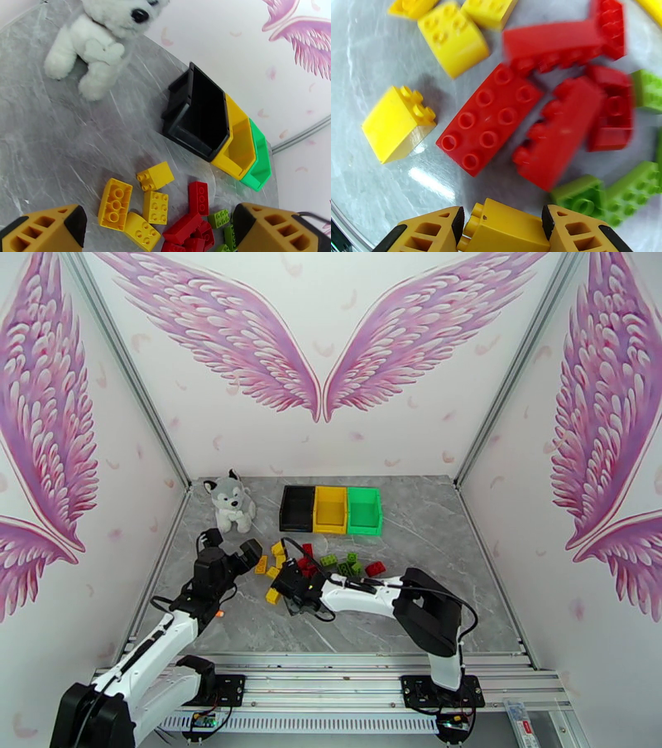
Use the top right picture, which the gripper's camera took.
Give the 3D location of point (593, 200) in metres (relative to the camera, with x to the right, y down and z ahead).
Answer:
(0.063, 0.050, 0.098)

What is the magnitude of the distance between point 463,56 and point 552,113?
0.066 metres

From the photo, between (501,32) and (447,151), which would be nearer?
(447,151)

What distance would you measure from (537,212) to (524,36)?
0.119 meters

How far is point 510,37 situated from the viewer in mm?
87

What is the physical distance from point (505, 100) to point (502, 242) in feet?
0.240

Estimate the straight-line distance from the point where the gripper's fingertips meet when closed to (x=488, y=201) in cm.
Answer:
1.5

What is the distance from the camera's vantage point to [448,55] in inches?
4.00

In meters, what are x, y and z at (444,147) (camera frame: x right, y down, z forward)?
(-0.032, 0.012, 0.094)

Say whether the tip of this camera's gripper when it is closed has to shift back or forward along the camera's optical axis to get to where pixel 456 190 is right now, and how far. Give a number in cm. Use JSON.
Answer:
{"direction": "forward", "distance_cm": 2.8}

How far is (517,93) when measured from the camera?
9.5 centimetres

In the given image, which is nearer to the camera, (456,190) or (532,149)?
(532,149)

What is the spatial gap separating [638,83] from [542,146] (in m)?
0.107

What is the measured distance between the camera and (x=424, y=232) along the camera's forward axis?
0.063 metres

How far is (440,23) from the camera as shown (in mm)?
98

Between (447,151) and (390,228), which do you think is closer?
(447,151)

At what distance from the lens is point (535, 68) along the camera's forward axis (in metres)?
0.107

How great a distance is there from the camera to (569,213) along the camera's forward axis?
7.6 cm

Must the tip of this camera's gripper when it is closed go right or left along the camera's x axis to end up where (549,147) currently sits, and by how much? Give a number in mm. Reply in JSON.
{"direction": "right", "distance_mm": 23}

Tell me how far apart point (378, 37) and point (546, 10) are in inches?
6.28

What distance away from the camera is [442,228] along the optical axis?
63 millimetres

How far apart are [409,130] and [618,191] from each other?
5.80 inches

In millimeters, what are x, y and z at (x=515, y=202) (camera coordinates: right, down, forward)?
(10, 55, 118)

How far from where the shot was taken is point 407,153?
11.2 cm

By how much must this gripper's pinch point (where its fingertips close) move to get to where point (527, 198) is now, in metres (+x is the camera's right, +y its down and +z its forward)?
(0.016, 0.003, 0.028)
